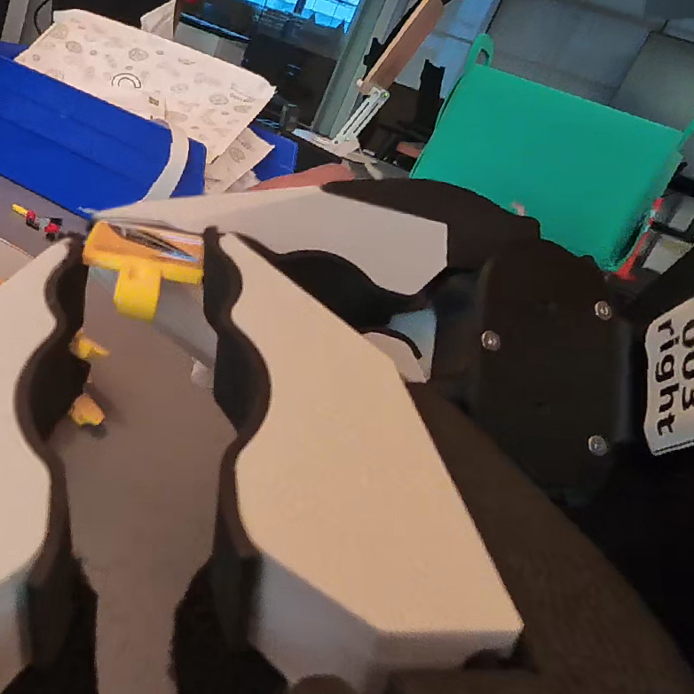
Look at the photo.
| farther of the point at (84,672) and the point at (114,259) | the point at (84,672) |
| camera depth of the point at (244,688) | 0.24 m |
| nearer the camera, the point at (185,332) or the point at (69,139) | the point at (185,332) |
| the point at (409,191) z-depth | 0.22 m |
